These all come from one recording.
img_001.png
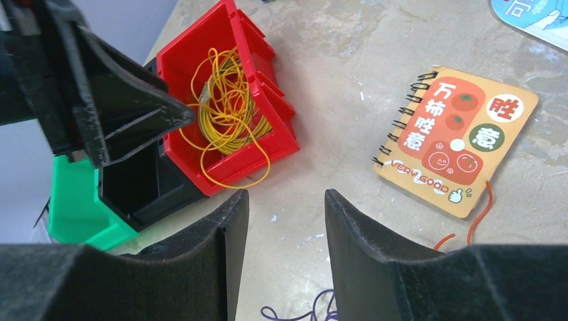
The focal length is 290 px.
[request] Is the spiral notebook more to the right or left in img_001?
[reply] right
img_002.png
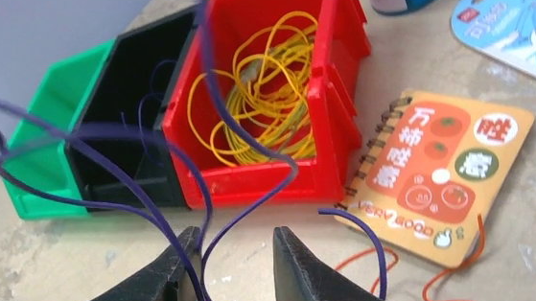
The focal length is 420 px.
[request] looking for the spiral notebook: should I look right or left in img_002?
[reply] right
